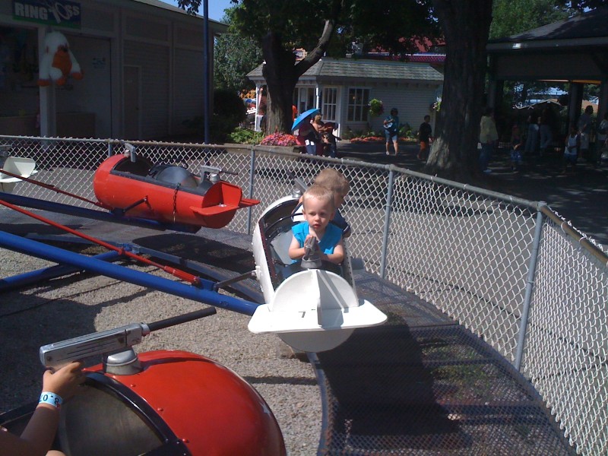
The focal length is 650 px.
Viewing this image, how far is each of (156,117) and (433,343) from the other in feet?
59.3

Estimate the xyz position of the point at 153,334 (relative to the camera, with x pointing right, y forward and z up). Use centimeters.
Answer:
(-126, 547, -89)

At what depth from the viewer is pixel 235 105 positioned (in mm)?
26891

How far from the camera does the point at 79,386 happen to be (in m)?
2.28

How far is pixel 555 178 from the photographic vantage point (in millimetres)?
16781

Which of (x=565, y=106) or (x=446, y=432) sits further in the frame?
(x=565, y=106)

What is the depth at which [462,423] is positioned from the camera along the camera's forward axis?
3785 mm

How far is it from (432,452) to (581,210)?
9.96 meters

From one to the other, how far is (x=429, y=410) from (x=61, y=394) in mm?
2433

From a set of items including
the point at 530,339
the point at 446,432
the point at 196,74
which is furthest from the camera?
the point at 196,74

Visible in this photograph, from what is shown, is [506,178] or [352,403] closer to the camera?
[352,403]

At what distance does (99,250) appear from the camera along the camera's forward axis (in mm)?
7664

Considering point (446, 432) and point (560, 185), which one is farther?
point (560, 185)

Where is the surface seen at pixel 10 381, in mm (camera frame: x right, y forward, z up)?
(-2065, 4598, -1076)

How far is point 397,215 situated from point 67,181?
652 cm

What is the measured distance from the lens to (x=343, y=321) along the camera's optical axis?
366 cm

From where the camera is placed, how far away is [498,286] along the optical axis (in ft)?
22.0

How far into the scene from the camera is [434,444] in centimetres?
356

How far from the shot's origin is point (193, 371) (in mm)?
2609

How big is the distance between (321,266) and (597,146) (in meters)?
17.7

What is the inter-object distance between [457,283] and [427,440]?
344cm

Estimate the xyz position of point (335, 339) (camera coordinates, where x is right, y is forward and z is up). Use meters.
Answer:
(0.18, 3.73, -0.63)

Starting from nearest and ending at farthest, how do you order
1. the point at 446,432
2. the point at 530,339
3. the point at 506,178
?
the point at 446,432, the point at 530,339, the point at 506,178
